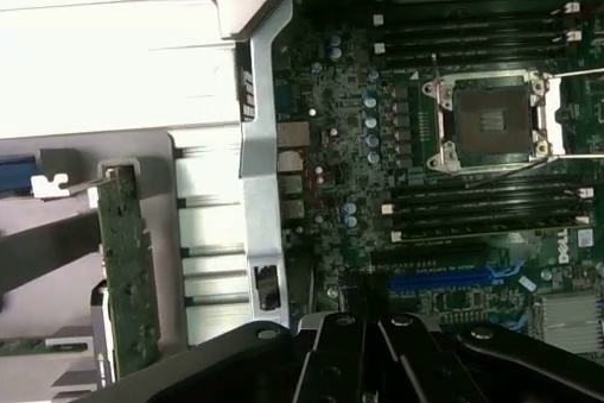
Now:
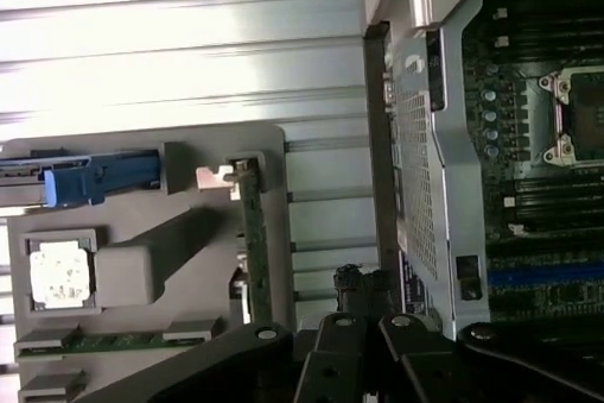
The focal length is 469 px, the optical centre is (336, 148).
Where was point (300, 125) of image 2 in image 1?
[191, 131]
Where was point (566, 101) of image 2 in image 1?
[450, 108]
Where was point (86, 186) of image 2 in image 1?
out of view
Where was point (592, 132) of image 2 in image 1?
[476, 138]
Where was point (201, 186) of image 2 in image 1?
[37, 194]
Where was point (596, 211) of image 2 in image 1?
[481, 217]
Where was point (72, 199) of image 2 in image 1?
out of view
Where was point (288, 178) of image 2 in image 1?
[179, 185]
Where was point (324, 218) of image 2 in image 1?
[213, 224]
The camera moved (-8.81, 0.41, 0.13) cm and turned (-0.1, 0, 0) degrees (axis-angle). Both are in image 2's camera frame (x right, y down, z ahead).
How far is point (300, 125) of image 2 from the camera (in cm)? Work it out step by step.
In image 1: (191, 131)
Lens distortion: small
With the camera's turn undone = (191, 131) rotated by (0.1, 0, 0) degrees = (191, 130)
Shift in x = 191 - 300 = -109 px
Pixels from centre = 191 - 336 = -145 px
Depth = (focal length * move right - pixels from centre * move ahead) / shift = (469 * (-8.81) - (-145) * 0.13) / (-109) = (-4131.89 - (-18.85)) / (-109) = -4113.04 / (-109) = 37.7 cm
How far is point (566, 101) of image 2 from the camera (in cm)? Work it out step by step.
In image 1: (450, 108)
Lens distortion: small
With the camera's turn undone = (450, 108) rotated by (0.1, 0, 0) degrees = (450, 107)
Shift in x = 450 - 566 = -116 px
Pixels from centre = 450 - 336 = 114 px
Depth = (focal length * move right - pixels from centre * move ahead) / shift = (469 * (-8.81) - 114 * 0.13) / (-116) = (-4131.89 - 14.82) / (-116) = -4146.71 / (-116) = 35.7 cm
